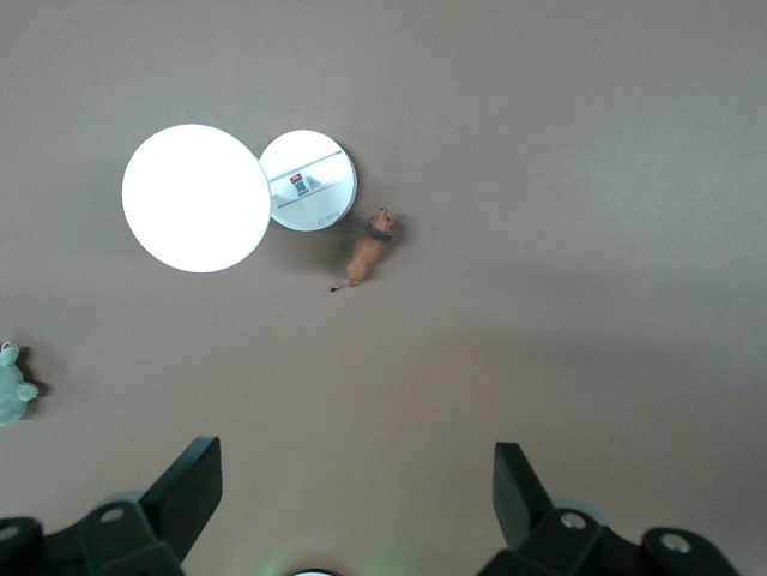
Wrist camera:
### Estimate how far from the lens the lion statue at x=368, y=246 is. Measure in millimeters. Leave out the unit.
537

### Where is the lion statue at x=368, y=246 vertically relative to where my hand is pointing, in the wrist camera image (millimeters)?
83 up

